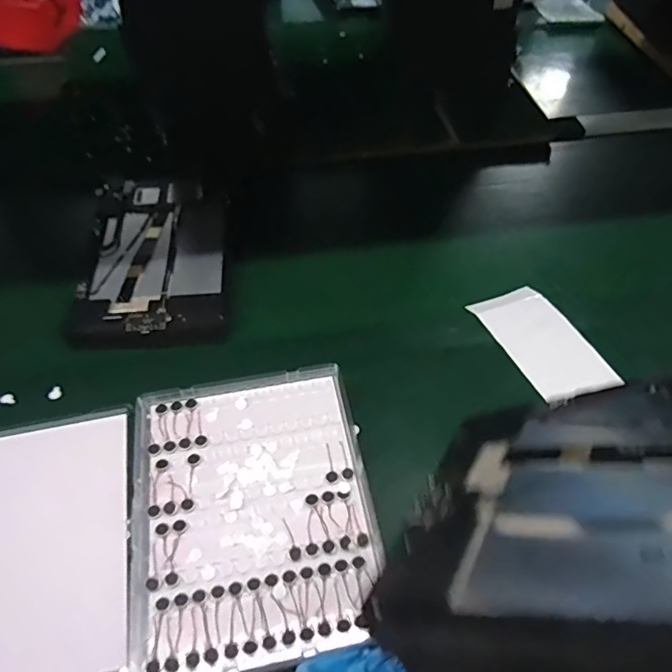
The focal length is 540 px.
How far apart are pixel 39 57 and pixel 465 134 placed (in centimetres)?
68.9

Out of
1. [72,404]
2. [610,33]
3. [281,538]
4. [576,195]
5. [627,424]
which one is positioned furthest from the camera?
[610,33]

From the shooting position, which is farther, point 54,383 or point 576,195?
point 576,195

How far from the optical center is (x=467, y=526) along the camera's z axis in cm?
24.2

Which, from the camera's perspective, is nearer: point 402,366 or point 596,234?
point 402,366

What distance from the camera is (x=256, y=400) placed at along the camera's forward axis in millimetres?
449

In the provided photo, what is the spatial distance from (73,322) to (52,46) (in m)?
0.63

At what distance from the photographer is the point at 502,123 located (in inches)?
30.30

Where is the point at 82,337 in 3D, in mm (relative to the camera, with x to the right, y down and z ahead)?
(-242, 3, 521)

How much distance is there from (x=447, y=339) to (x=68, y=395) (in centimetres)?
36.2

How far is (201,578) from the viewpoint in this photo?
1.179ft

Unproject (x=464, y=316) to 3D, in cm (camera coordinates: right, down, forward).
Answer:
(13.4, -2.0, 55.7)

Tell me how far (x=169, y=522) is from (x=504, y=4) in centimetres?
71.2

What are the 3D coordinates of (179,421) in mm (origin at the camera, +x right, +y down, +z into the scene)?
(-126, 70, 435)

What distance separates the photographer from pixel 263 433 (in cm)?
43.0

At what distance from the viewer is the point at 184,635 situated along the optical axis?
1.106ft

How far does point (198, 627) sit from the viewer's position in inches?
13.40

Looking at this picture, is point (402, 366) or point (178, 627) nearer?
point (178, 627)

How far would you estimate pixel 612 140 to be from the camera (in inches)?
29.60

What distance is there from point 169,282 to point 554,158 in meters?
0.54

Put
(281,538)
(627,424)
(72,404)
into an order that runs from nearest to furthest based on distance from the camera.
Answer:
(627,424)
(281,538)
(72,404)

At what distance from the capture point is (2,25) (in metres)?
0.86

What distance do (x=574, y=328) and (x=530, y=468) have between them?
0.32m
